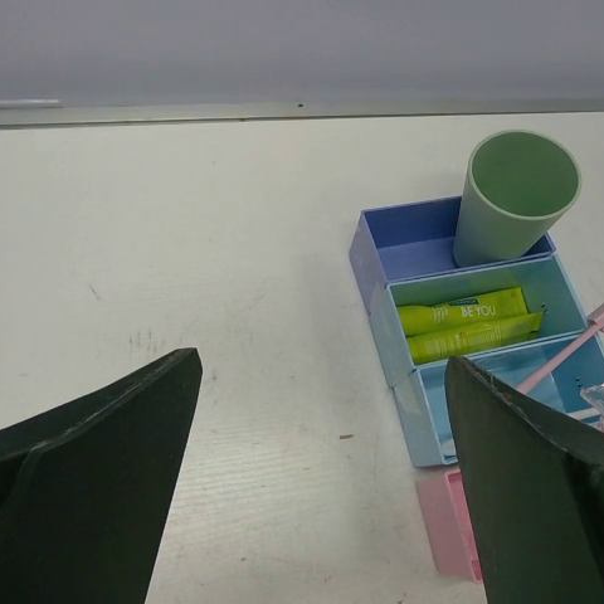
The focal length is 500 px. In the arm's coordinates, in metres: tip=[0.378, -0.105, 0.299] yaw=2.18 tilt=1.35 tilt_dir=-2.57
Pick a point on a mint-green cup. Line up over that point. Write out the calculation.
Mint-green cup: pixel (522, 176)
Where the gripper would land: (271, 480)
Offset right in the image ≈ 0.195 m
Offset up in the image ≈ 0.244 m
Image right, in the arm's axes = (cos(yaw), sin(yaw)) = (cos(2.18), sin(2.18)) = (-0.572, 0.820)
Image up, in the arm's axes = (-sin(yaw), cos(yaw)) = (-0.820, -0.572)
Move = offset right × image right + offset up × image up = 0.195 × (-0.572, 0.820) + 0.244 × (-0.820, -0.572) = (-0.312, 0.020) m
Goal = tip + move = (0.378, -0.105) + (-0.312, 0.020) = (0.066, -0.085) m
Length of the move = √((-0.312)² + 0.020²) = 0.313 m
Lined up before the move (within 0.02 m)? 0.313 ≥ 0.02, so no
